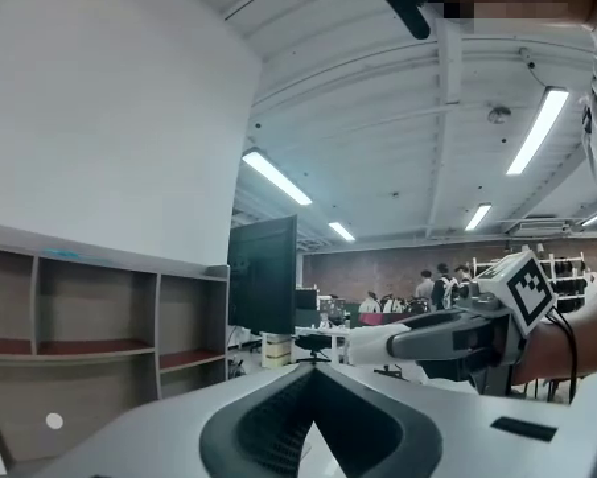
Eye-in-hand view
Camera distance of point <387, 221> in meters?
Approx. 4.31 m
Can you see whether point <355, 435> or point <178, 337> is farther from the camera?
Point <178, 337>
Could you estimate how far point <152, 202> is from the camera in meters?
Approx. 0.61 m
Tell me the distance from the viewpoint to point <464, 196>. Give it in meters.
Approx. 2.89 m
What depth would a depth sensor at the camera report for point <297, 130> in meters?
Approx. 2.05 m
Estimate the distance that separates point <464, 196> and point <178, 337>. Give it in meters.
Approx. 4.24 m
